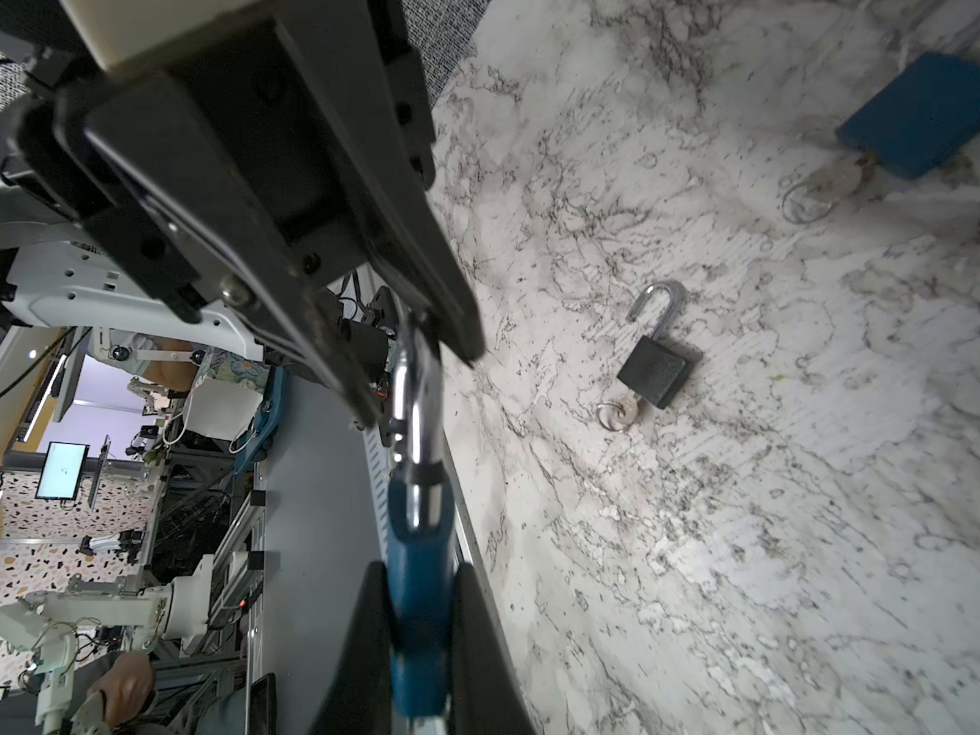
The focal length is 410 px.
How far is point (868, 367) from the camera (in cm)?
16.7
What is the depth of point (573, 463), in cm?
26.7
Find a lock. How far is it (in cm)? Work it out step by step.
Position in the image: (653, 373)
Endpoints: (631, 425), (679, 283)
Span in pixels = sqrt((679 - 631)^2 + (425 - 283)^2) = 150 px
True span: about 8.1 cm
Distance from the camera = focal length * true span / span in pixels = 410 * 8.1 / 150 = 22.1 cm
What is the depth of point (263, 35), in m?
0.090
